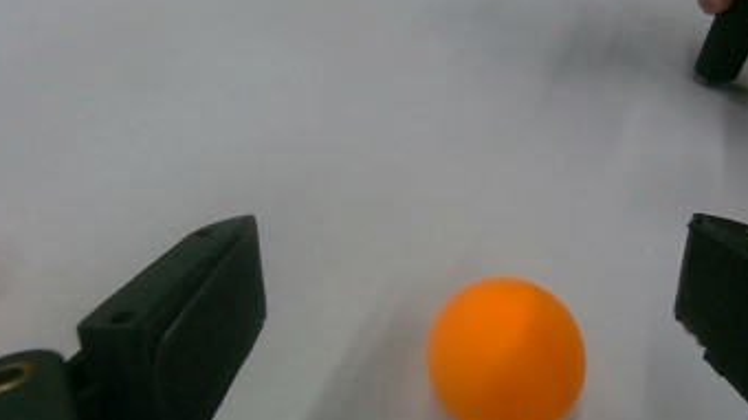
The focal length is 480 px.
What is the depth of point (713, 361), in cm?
8.3
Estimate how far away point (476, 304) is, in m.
0.120
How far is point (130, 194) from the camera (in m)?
0.176
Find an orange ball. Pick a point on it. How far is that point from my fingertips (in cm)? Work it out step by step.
Where the fingertips would meet: pixel (461, 238), depth ~ 11.4 cm
Orange ball: pixel (507, 350), depth ~ 11.2 cm
Forward = object depth - fingertip depth = 11.2 - 11.4 = -0.2 cm
Right of the fingertips ~ 1.1 cm
Down from the fingertips ~ 2.6 cm
Total distance = sqrt(forward**2 + right**2 + down**2) = sqrt((-0.2)**2 + 1.1**2 + 2.6**2) = 2.8 cm
